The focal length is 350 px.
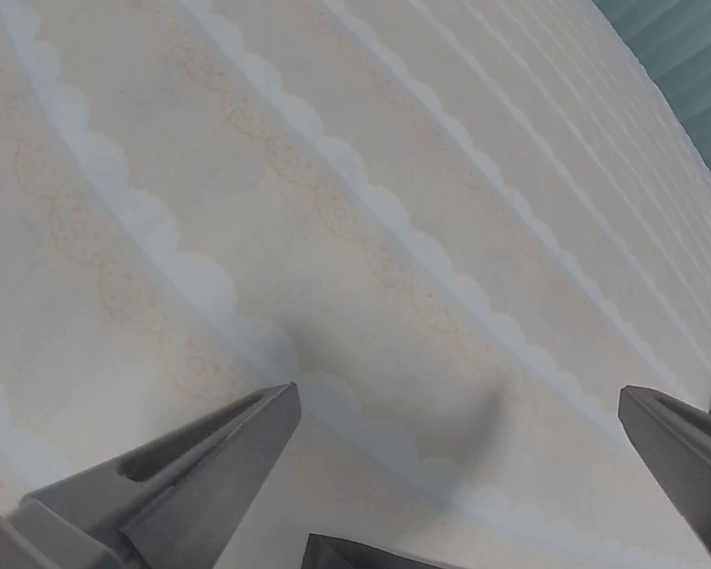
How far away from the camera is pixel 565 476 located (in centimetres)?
15.7

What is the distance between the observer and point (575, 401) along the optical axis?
0.173 metres

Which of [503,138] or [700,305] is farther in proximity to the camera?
[700,305]

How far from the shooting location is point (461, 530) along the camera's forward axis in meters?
0.130

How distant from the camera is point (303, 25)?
0.525 ft

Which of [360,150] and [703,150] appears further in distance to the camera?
[703,150]

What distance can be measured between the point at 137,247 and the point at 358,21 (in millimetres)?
172

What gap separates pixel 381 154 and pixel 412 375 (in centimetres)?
10.1

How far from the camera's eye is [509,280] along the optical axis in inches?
6.91

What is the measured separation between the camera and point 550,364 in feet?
0.565

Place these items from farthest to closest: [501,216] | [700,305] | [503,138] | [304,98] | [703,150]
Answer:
[703,150], [700,305], [503,138], [501,216], [304,98]

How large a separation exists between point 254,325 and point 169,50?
0.120 meters

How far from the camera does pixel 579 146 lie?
0.256 meters

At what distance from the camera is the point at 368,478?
0.406ft

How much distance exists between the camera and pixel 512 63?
0.800 ft

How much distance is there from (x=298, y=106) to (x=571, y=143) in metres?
0.241

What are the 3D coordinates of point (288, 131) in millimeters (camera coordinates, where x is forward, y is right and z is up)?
(144, -31, 64)

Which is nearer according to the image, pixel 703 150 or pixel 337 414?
pixel 337 414

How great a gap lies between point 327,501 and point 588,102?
17.18 inches

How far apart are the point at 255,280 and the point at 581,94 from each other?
15.79 inches

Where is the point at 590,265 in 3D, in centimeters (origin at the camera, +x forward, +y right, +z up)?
(21.3, 16.5, 0.9)

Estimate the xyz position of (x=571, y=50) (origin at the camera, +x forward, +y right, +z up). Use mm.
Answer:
(338, 275, 311)

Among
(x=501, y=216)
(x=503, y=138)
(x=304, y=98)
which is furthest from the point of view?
(x=503, y=138)
